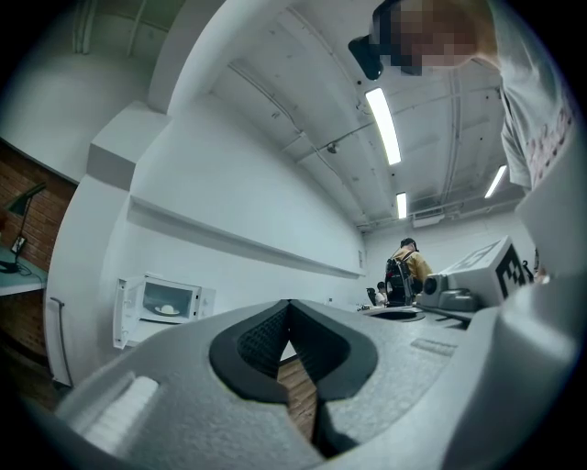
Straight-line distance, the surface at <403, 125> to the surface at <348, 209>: 237 centimetres.
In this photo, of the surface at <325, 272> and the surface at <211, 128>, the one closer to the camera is the surface at <211, 128>.
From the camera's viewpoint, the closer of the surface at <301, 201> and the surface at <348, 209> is the surface at <301, 201>.
